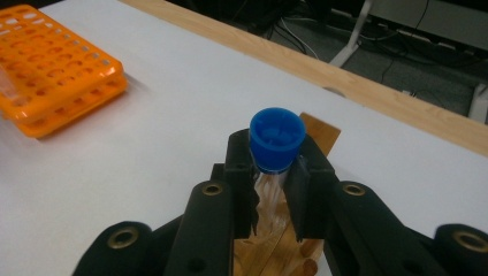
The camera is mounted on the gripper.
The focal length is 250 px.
The width across the blue cap works out to 1.7cm.
